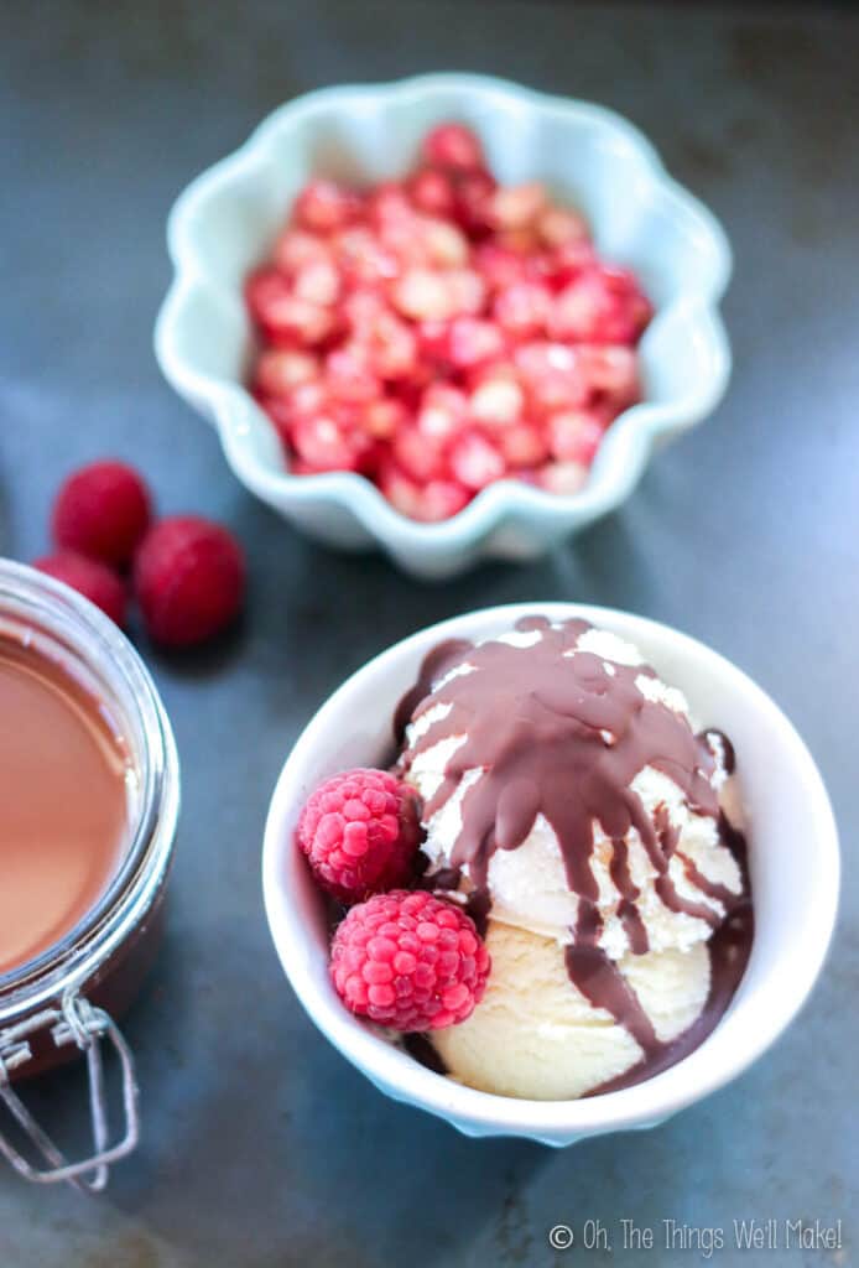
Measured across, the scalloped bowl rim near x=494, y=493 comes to 91 millimeters.
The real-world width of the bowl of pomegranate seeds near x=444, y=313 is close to 96 millimeters.
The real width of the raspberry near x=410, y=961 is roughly 20 millimeters.
